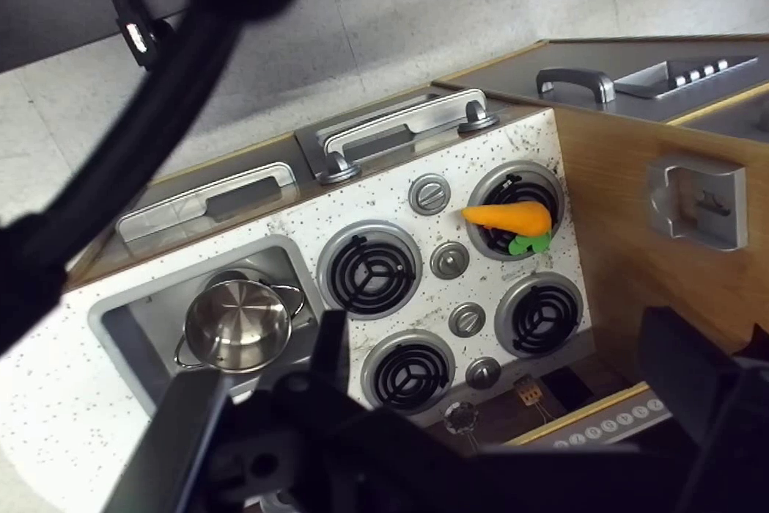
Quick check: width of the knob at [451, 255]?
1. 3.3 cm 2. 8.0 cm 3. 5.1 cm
3. 5.1 cm
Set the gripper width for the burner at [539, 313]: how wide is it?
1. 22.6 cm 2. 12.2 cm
2. 12.2 cm
